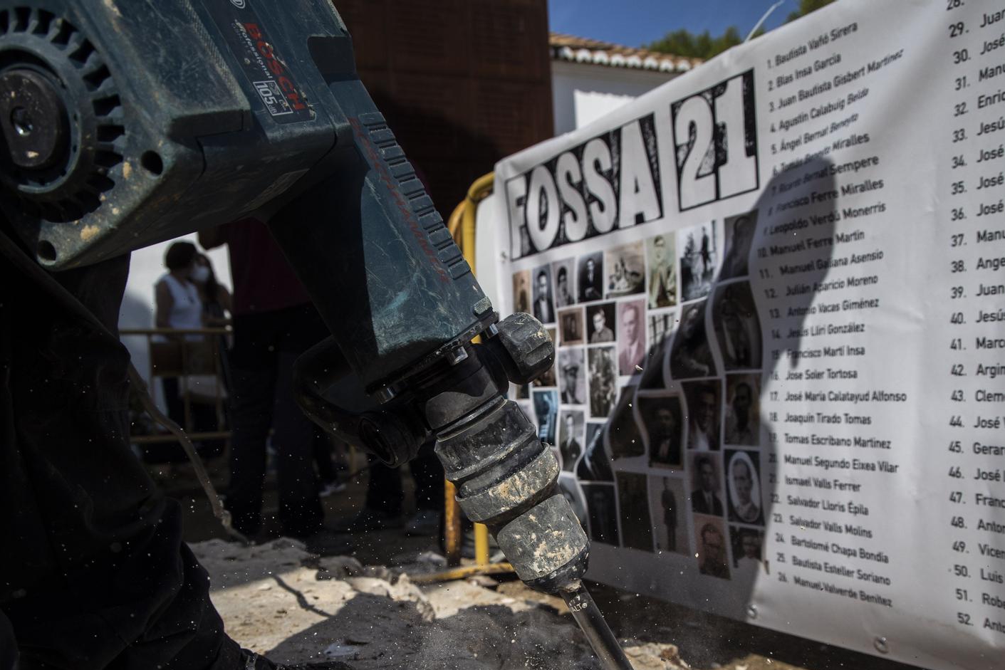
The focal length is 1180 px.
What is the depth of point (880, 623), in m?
1.979
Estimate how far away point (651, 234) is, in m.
2.295
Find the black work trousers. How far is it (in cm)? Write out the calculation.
Position in the image: (271, 419)
Edge pixels: (271, 311), (285, 533)
Size in pixels = √((285 - 271)² + (533 - 311)²) = 222 px
Actual size ≈ 62.9 cm
Distance = focal length · actual size / size in pixels = 1180 · 62.9 / 222 = 334.3 cm
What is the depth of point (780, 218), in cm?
203.8
